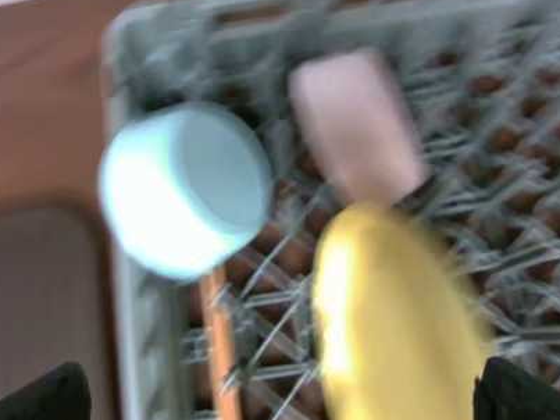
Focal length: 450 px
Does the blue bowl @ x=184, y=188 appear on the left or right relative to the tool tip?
Left, that's it.

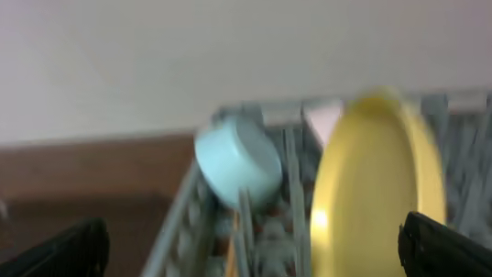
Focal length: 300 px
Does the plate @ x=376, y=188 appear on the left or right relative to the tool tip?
Right, that's it.

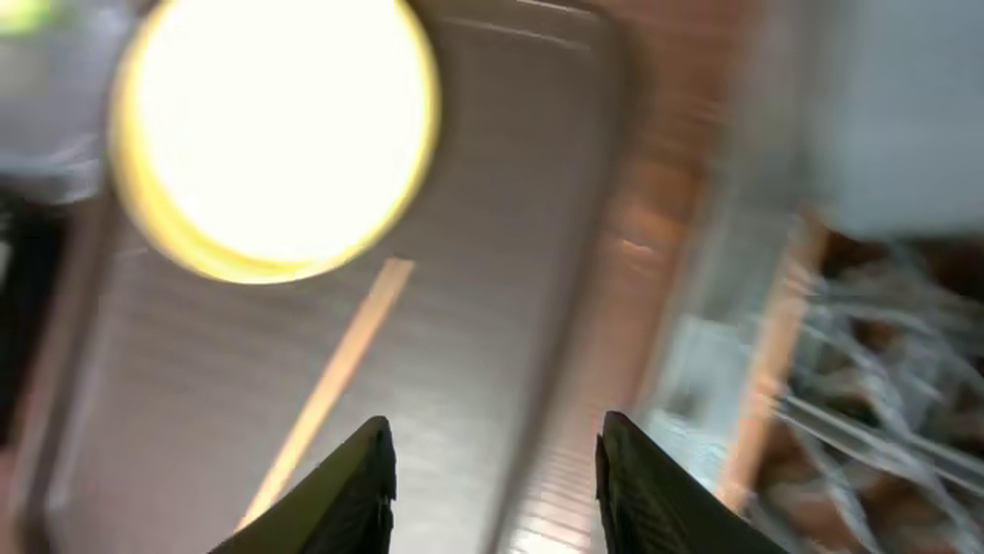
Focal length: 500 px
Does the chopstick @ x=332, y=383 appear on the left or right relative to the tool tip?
Left, that's it.

